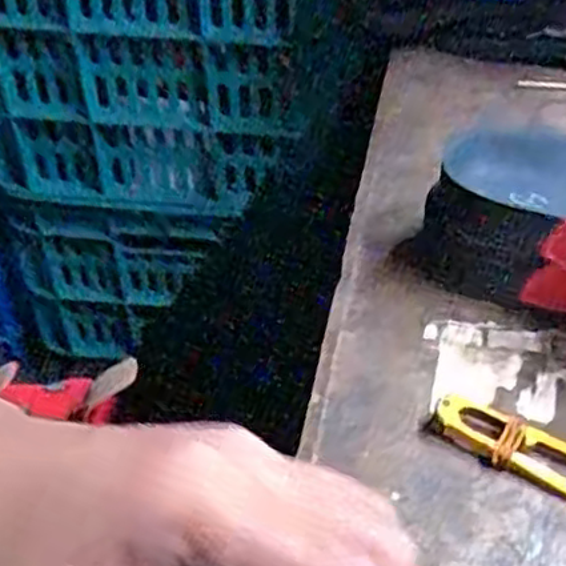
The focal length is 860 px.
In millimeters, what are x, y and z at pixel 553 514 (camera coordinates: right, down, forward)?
(103, 88, 317)

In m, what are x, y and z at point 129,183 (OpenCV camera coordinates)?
(-0.142, -0.094, 0.832)

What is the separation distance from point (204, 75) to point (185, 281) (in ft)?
0.741

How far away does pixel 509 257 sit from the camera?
15.41 inches

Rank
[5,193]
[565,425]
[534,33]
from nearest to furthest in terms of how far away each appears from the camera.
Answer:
1. [565,425]
2. [534,33]
3. [5,193]

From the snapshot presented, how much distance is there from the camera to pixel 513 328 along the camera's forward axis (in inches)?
15.62

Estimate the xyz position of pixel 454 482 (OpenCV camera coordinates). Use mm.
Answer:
(67, 78, 330)

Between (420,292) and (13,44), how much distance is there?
1.600 feet

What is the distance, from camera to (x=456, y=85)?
59.5 centimetres

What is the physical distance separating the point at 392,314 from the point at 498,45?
31.0cm

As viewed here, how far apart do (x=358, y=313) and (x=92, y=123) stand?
46.7cm

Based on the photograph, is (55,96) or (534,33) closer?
(534,33)

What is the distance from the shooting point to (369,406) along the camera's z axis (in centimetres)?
36.1

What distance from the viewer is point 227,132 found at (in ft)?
2.608

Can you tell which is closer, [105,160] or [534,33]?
[534,33]

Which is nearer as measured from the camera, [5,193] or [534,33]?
[534,33]

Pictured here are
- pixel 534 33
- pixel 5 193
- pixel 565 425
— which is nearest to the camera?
pixel 565 425

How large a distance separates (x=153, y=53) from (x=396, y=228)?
38.2 cm

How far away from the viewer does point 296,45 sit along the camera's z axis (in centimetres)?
72.9

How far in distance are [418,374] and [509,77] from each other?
29.0 centimetres

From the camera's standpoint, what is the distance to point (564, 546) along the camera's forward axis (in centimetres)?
30.7

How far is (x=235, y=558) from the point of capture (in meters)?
0.190

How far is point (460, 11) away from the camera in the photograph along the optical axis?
61.8cm
